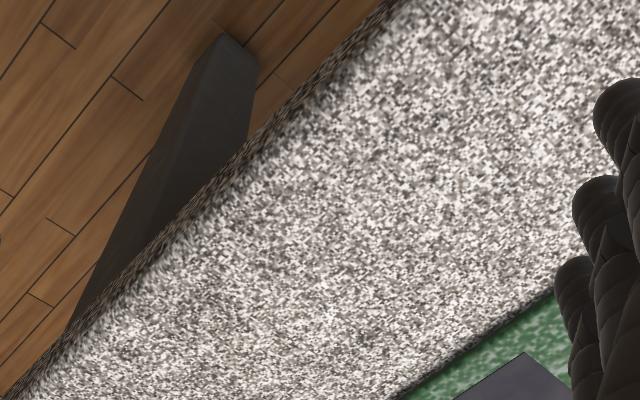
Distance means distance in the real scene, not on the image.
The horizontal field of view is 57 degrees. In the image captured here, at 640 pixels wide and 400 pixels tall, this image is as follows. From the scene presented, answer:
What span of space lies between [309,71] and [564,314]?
3.151 feet

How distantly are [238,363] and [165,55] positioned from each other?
2.649ft

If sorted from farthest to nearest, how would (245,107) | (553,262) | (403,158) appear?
(245,107) > (553,262) > (403,158)

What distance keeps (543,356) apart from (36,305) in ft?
4.129

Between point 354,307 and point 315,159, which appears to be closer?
point 315,159

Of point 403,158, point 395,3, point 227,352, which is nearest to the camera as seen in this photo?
point 395,3

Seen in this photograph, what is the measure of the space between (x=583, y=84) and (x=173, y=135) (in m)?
0.496

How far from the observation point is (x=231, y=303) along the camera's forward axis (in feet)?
1.055

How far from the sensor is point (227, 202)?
290 millimetres

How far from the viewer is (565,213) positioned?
29.8cm

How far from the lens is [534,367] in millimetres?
341

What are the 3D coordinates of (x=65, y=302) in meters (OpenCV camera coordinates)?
(-0.575, 0.232, 1.319)

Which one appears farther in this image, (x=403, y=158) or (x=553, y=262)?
(x=553, y=262)

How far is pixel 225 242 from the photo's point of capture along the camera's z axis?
0.300 metres

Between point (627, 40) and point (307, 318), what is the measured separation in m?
0.210

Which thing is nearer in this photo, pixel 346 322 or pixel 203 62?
pixel 346 322

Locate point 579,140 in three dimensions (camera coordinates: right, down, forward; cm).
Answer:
(12.3, -2.8, 27.6)

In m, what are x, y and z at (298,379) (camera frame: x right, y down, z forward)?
(-0.013, 0.109, 0.354)

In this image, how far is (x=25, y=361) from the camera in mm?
1410

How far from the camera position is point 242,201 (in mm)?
289

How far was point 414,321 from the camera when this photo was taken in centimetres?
33.3

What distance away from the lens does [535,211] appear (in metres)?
0.296

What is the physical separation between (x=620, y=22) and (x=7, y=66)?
1.056m
